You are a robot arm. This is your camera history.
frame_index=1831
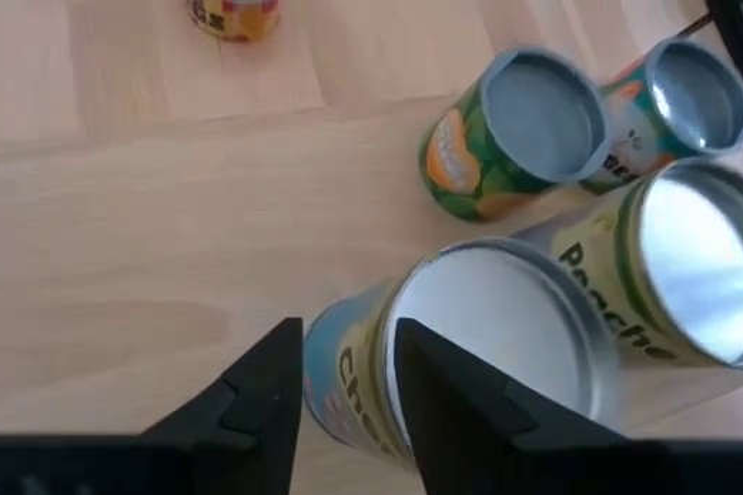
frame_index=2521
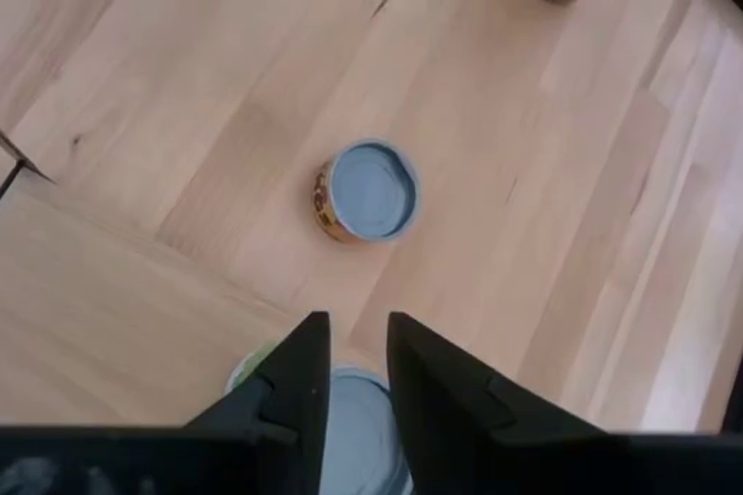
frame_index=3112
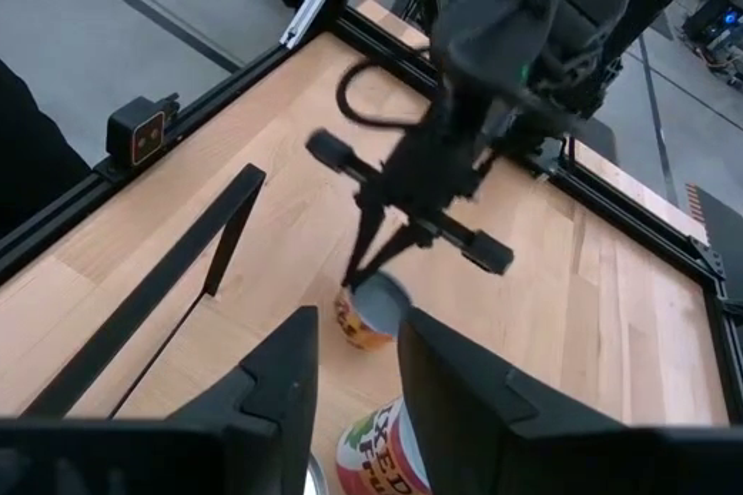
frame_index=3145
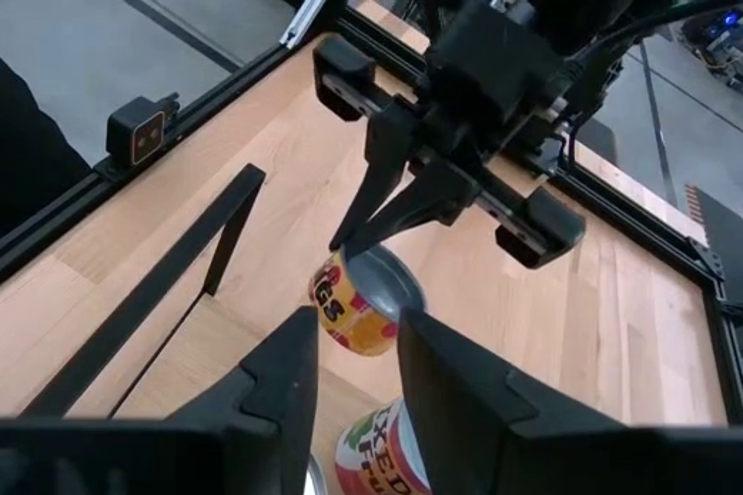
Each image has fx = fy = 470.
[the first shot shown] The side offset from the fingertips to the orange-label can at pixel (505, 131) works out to 6.9 centimeters to the right.
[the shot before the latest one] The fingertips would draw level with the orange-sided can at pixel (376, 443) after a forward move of 11.4 centimeters.
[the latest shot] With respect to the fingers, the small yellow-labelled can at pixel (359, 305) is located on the right.
